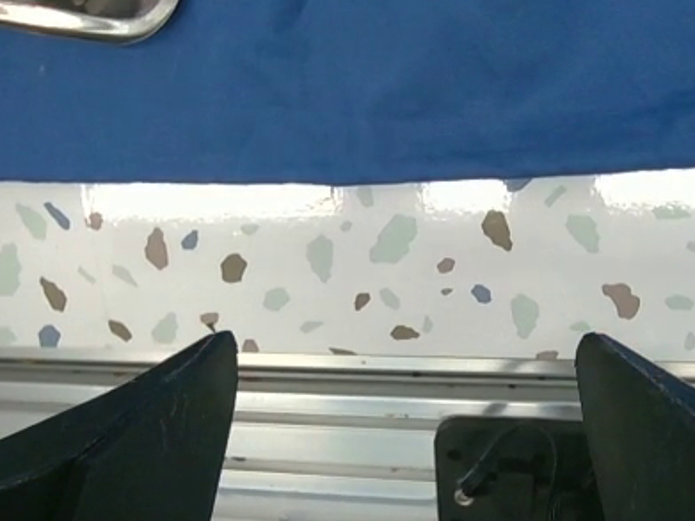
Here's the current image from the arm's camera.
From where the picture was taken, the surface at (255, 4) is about 287 millimetres away.
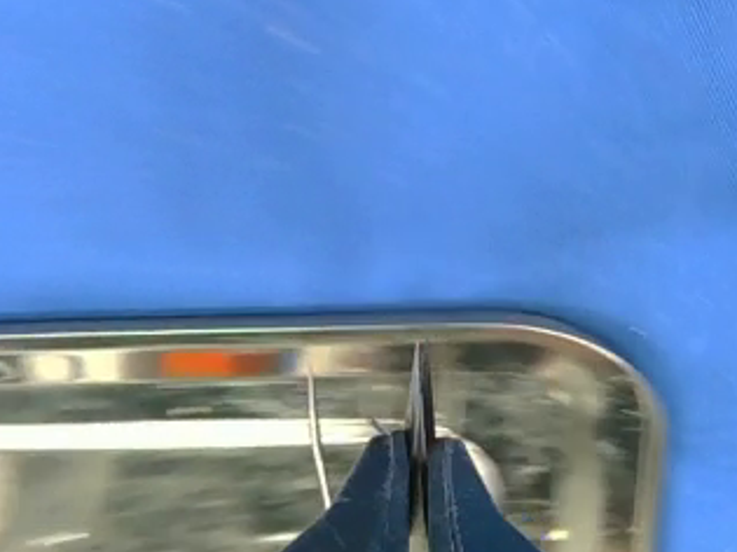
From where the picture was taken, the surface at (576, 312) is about 196 millimetres away.
